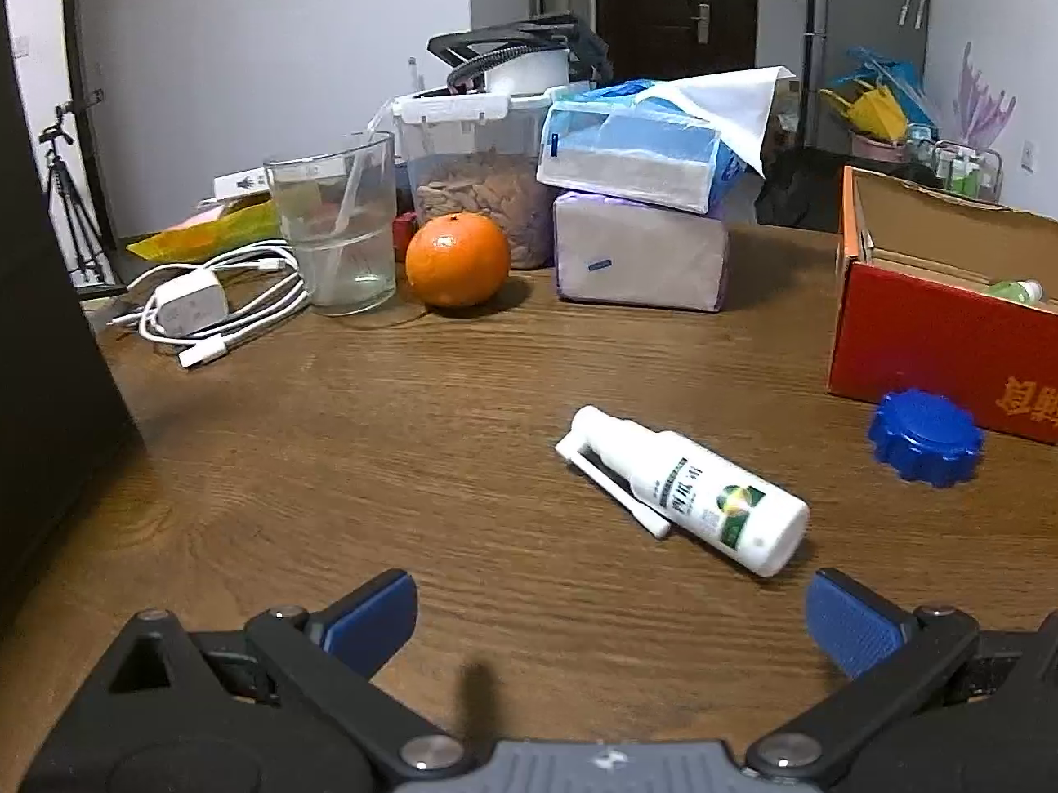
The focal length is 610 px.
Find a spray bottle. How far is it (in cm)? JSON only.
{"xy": [689, 488], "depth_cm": 20.5}
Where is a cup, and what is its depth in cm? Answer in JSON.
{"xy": [335, 223], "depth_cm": 34.1}
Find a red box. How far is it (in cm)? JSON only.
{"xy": [1024, 386], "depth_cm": 24.7}
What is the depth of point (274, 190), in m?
0.315
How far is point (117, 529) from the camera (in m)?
0.211
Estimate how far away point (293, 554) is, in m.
0.209
